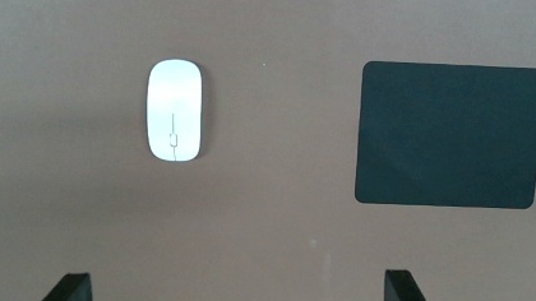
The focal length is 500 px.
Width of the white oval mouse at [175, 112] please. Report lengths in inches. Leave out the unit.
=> 2.3
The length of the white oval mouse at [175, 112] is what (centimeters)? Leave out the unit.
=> 11.2
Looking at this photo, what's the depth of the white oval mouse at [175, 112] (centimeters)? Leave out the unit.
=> 53.5
